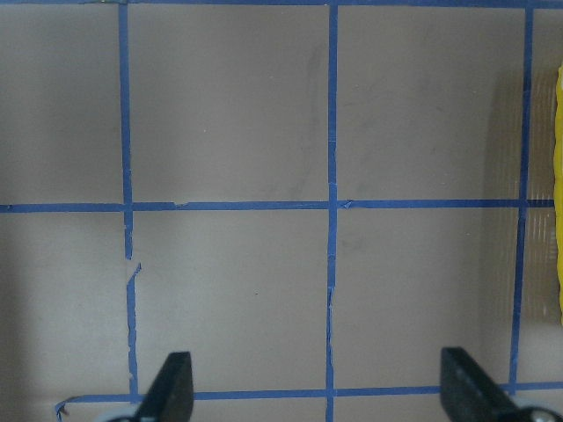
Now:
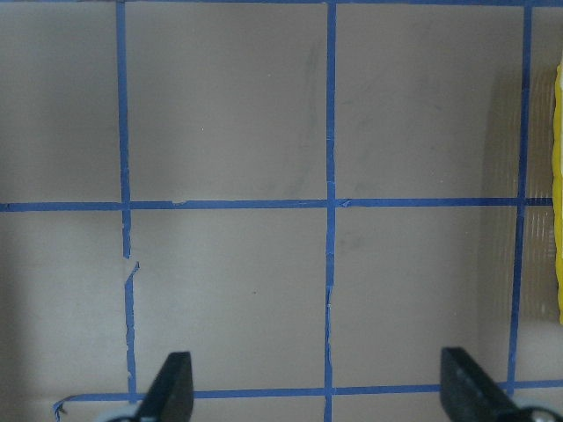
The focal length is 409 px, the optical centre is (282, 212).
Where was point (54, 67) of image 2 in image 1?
[56, 68]
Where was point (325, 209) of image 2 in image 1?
[326, 211]
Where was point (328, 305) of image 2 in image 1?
[329, 306]
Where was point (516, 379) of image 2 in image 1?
[518, 380]
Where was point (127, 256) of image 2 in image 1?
[128, 257]
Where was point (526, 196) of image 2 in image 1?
[527, 198]
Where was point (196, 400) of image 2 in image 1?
[197, 401]
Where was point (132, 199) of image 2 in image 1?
[134, 200]
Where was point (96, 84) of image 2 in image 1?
[98, 86]
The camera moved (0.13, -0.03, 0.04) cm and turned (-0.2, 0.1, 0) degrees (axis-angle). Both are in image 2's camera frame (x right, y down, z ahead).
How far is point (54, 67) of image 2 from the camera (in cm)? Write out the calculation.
In image 1: (56, 68)
Lens distortion: small
Without the rotation = (56, 68) rotated by (0.2, -0.1, 0) degrees = (55, 66)
Parallax in x = 55 - 54 = 1 px, too small to triangulate
Depth by eye ≈ 46.2 cm
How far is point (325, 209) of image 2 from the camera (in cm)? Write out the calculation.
In image 1: (326, 211)
Lens distortion: small
Without the rotation = (326, 211) rotated by (0.2, -0.1, 0) degrees = (325, 210)
Parallax in y = 210 - 209 = 1 px, too small to triangulate
Depth by eye ≈ 49.2 cm
